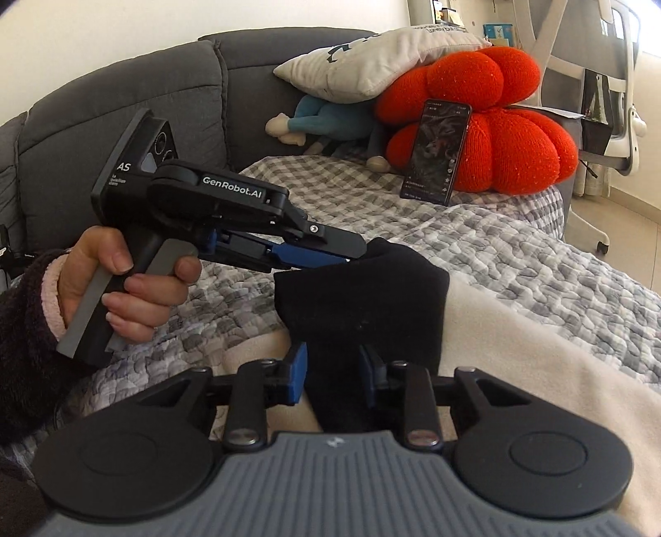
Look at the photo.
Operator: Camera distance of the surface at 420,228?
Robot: roughly 33.7 centimetres
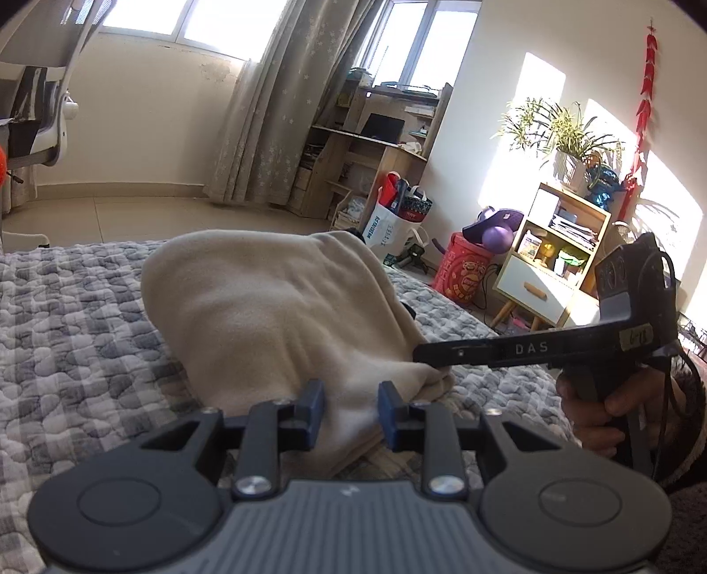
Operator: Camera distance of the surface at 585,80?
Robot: roughly 118.2 centimetres
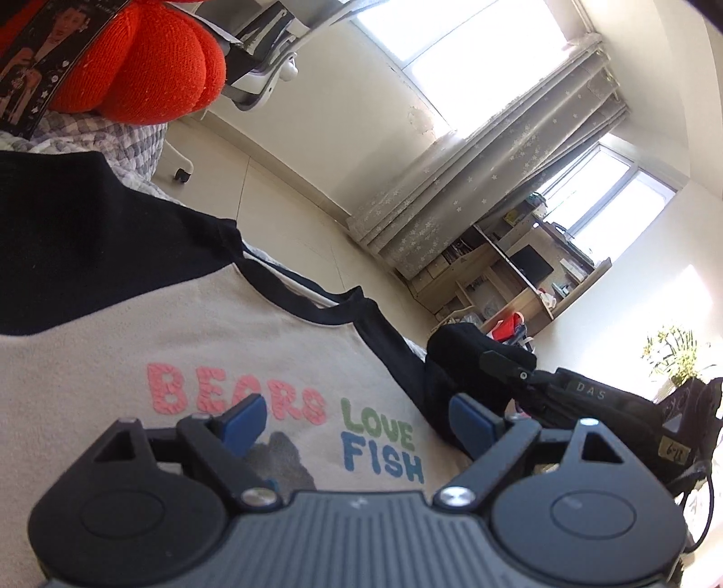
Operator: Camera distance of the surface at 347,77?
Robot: roughly 168.5 centimetres
